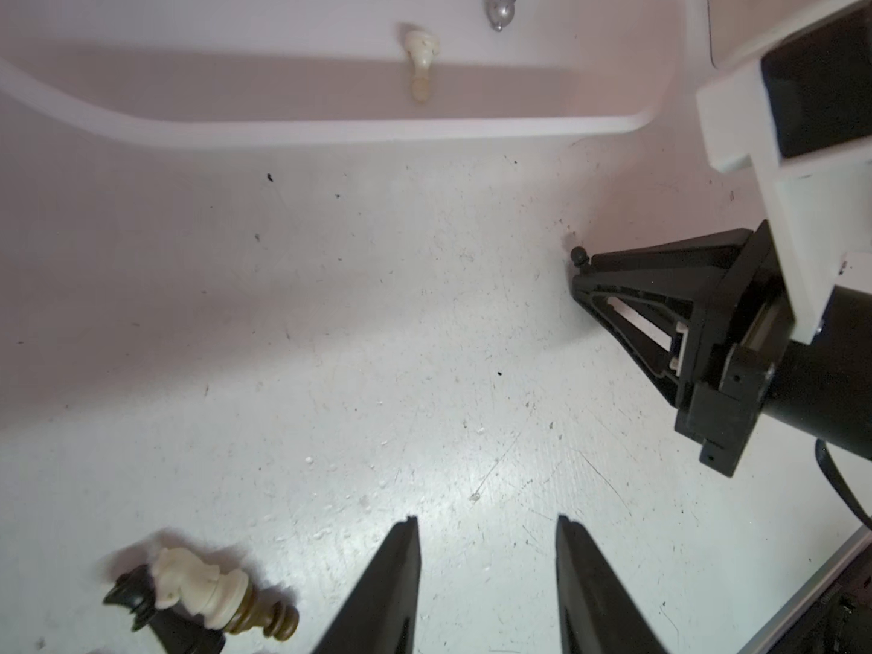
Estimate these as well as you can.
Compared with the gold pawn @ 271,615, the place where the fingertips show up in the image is higher.
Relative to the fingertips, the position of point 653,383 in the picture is higher.
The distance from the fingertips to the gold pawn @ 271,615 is 0.120 m.
